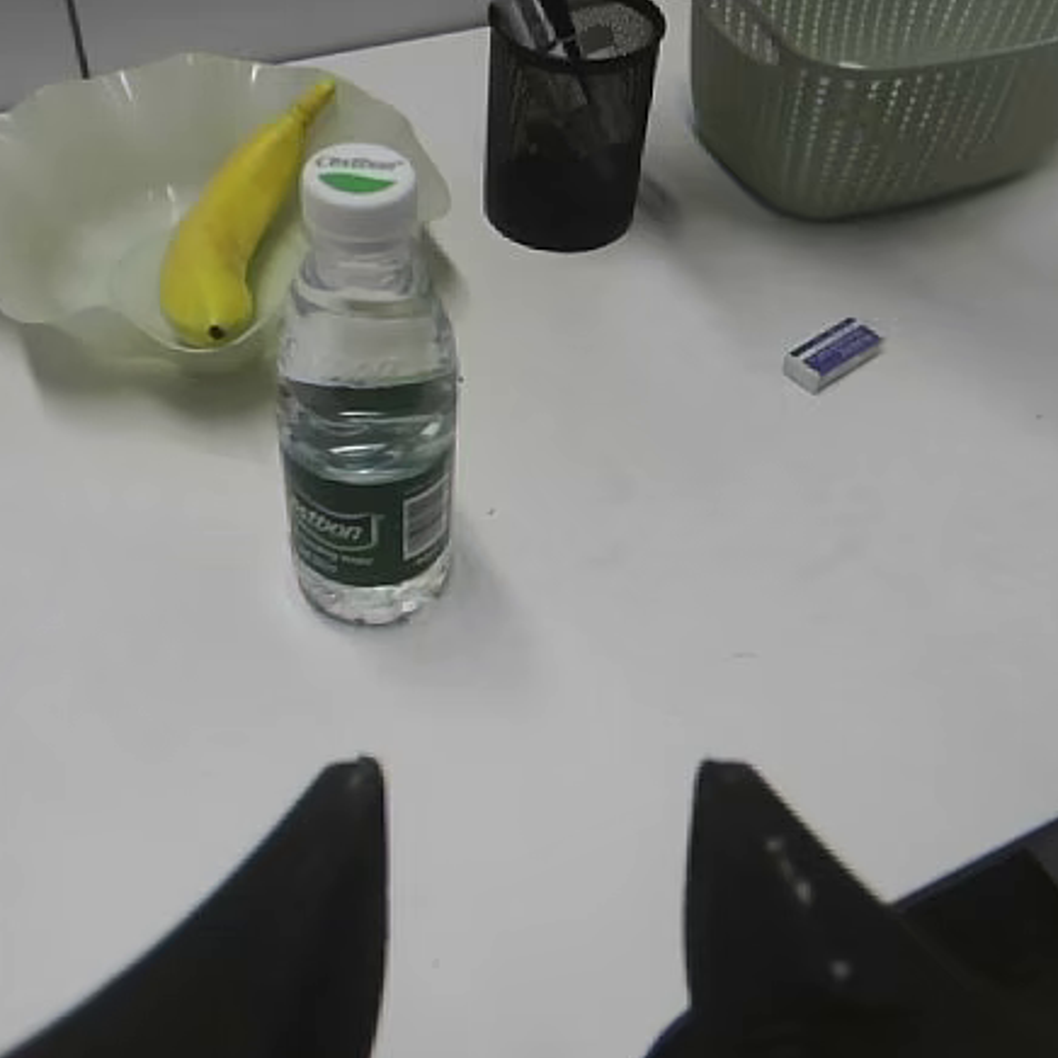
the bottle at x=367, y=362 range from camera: 34.6cm
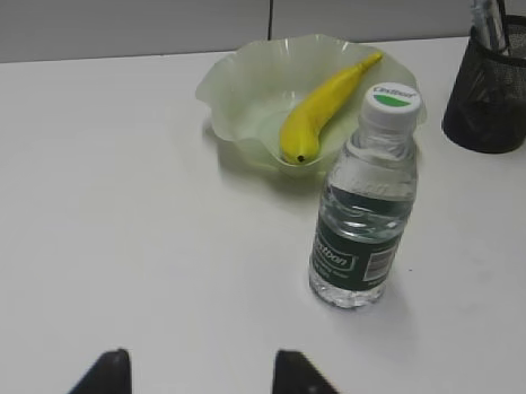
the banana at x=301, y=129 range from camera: 48.8cm
